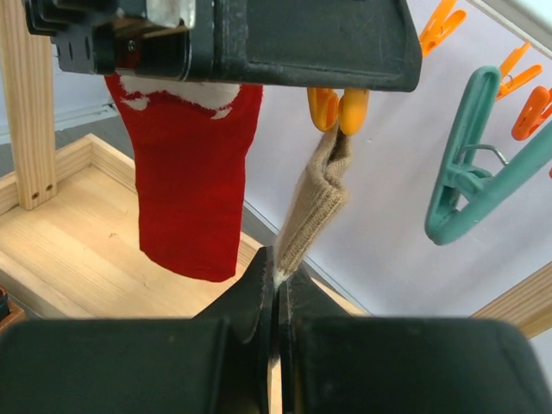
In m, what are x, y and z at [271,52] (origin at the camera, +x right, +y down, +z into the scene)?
(-0.001, -0.033, 0.079)

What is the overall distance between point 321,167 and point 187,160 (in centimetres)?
11.7

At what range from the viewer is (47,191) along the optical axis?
20.40 inches

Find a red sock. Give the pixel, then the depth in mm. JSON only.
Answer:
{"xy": [189, 181], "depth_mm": 217}

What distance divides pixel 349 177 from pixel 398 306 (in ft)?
0.744

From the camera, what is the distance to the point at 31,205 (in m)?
0.506

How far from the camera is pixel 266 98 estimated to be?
59.4 centimetres

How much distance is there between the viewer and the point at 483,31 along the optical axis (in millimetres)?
396

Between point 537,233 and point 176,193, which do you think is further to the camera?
point 537,233

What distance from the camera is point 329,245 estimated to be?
0.635 meters

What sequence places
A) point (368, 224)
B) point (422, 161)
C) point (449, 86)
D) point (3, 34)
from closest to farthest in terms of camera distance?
point (3, 34) < point (449, 86) < point (422, 161) < point (368, 224)

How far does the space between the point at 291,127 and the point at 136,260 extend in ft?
0.992

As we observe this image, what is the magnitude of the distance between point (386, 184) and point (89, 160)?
457 millimetres

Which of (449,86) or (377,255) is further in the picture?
(377,255)

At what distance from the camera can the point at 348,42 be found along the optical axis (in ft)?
0.310

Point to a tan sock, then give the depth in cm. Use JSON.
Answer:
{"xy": [314, 203], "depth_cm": 9.9}

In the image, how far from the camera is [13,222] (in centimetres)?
48.9

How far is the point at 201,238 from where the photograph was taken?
0.253m

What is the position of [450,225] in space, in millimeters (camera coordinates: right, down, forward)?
(58, 6, 122)
